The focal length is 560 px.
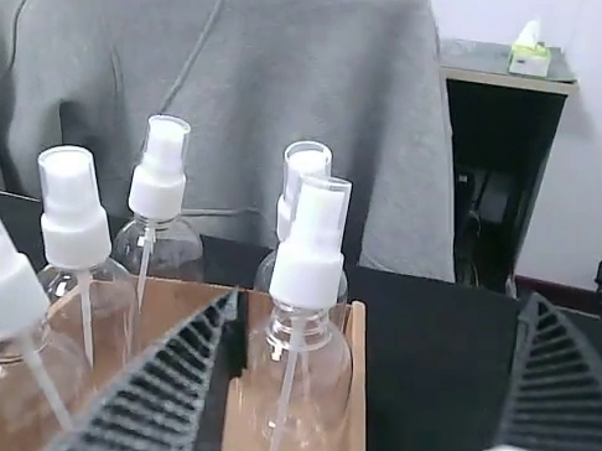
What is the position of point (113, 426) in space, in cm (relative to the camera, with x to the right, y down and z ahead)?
(-2.8, 3.0, 8.7)

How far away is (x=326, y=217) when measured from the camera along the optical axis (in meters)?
0.200

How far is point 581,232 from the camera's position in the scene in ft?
5.481

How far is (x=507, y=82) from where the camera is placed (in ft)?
5.129

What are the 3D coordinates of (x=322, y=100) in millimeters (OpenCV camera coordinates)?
(22, -125, 559)

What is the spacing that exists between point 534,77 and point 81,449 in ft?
5.495

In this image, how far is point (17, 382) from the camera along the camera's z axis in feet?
0.594

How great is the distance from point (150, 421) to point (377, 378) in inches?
9.48

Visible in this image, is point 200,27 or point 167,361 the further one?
point 200,27

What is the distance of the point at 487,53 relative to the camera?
177.8 centimetres

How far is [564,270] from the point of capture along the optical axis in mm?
1742

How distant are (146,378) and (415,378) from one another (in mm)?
244

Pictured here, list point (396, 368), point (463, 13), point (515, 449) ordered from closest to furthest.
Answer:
point (515, 449)
point (396, 368)
point (463, 13)

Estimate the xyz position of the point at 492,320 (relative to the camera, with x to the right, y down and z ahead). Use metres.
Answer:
(0.124, 0.061, 0.366)

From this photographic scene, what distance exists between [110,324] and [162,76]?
1.244 ft

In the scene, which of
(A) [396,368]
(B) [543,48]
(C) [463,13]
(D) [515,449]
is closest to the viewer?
(D) [515,449]

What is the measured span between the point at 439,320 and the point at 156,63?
0.377 metres

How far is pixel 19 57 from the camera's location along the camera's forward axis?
0.574 metres

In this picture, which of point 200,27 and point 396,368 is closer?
point 396,368

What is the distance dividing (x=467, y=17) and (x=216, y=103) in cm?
156.8

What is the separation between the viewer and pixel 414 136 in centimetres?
55.0

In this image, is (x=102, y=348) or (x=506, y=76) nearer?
(x=102, y=348)

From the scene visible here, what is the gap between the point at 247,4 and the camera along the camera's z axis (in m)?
0.524
